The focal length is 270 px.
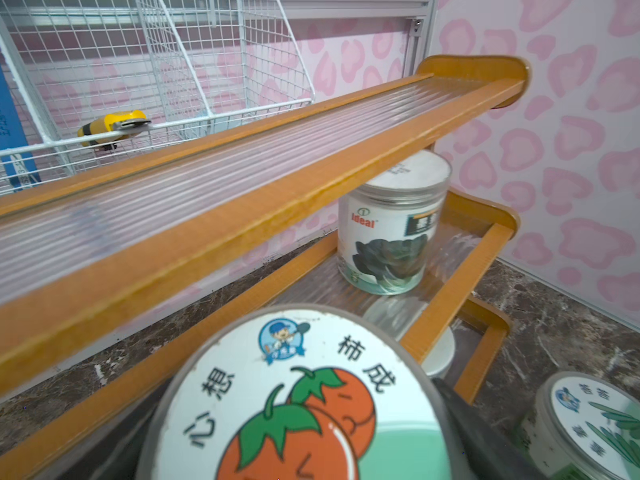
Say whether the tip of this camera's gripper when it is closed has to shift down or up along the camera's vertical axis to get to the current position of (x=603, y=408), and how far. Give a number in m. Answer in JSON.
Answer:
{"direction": "down", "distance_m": 0.083}

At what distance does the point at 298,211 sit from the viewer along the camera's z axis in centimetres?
9.7

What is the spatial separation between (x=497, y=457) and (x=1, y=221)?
0.561ft

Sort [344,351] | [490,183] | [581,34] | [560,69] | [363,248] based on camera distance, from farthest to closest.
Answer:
[490,183]
[560,69]
[581,34]
[363,248]
[344,351]

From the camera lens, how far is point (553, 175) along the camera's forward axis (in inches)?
19.27

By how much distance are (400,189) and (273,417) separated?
6.04 inches

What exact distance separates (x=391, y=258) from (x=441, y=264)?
8.6 cm

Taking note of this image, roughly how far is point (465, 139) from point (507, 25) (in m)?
0.18

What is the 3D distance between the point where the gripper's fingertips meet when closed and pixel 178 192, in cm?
8.6

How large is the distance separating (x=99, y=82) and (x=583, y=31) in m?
0.63

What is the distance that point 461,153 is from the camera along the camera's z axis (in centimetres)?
59.0

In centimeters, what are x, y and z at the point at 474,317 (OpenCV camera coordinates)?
(21.5, 10.2, 39.2)

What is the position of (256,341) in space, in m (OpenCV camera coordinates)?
(-0.021, 0.031, 0.087)

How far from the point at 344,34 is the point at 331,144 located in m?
0.41

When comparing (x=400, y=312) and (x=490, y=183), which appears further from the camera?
(x=490, y=183)

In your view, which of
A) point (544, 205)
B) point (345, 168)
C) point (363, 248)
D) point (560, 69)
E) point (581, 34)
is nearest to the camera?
point (345, 168)

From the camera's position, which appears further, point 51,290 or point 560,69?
point 560,69

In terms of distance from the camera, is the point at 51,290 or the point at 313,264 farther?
the point at 313,264

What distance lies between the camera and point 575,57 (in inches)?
16.51

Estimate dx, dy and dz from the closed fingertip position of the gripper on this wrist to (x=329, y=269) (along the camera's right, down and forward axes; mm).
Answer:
(14, -22, 175)

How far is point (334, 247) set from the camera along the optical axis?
0.957 ft

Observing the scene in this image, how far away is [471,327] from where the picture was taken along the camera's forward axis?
39.8 centimetres

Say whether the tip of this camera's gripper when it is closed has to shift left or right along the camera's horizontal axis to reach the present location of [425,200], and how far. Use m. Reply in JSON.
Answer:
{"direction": "right", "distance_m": 0.079}

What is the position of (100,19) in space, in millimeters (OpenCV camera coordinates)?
(-204, -192, 235)

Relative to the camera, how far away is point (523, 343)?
1.268 feet

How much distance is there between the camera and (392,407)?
73 millimetres

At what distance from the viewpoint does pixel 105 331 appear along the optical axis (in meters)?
0.06
